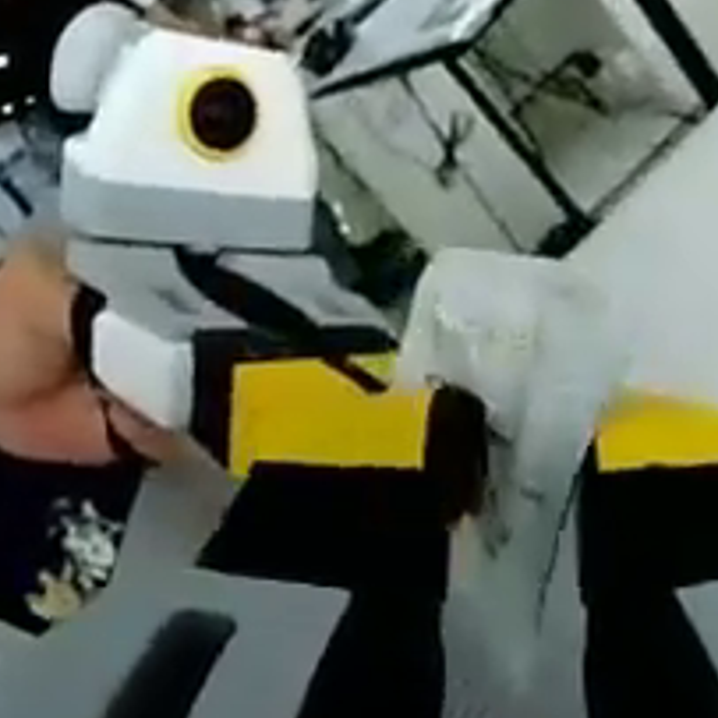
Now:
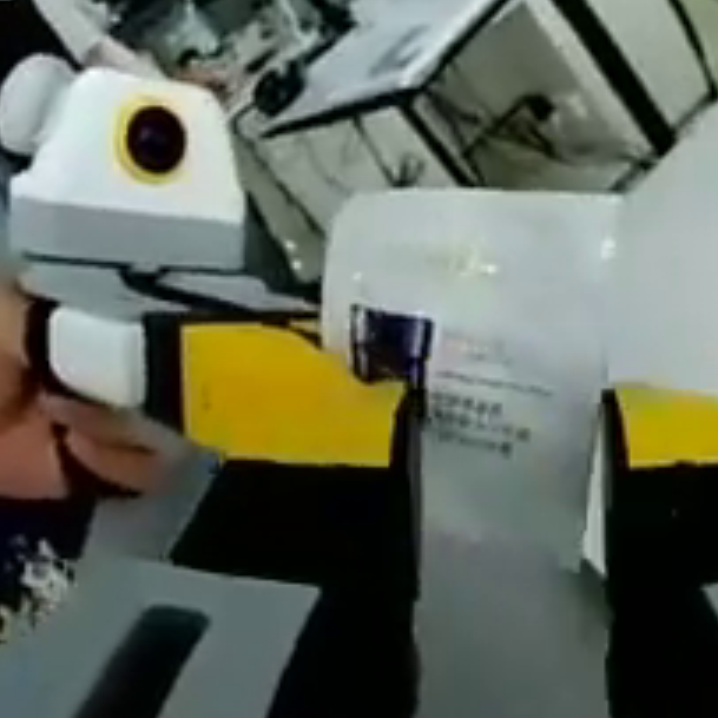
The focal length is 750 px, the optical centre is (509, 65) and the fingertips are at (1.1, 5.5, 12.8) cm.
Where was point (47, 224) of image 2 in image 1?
[100, 204]
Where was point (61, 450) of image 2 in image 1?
[107, 423]
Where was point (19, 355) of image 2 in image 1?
[65, 334]
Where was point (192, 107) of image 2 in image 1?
[264, 77]
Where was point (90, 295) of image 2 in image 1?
[136, 292]
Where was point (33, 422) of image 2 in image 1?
[80, 392]
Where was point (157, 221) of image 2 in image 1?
[218, 198]
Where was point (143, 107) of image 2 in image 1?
[209, 80]
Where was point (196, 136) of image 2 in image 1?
[267, 108]
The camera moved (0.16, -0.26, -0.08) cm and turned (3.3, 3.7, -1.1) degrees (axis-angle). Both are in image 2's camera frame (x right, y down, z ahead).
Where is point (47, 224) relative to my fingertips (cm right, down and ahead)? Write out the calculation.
In image 1: (100, 204)
Lens distortion: too large to triangulate
Depth: about 19.5 cm
Right of the camera: about -14.2 cm
Down from the camera: about 4.9 cm
From the fingertips = (right, down, depth) - fingertips = (-14.2, 4.9, 19.5) - (1.1, 5.5, 12.8) = (-15.3, -0.6, 6.7) cm
Between the fingers? no
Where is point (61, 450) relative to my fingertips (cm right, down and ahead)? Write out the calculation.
In image 1: (107, 423)
Lens distortion: too large to triangulate
Depth: about 20.1 cm
Right of the camera: about -15.6 cm
Down from the camera: about 13.4 cm
From the fingertips = (right, down, depth) - fingertips = (-15.6, 13.4, 20.1) - (1.1, 5.5, 12.8) = (-16.7, 7.9, 7.3) cm
Between the fingers? no
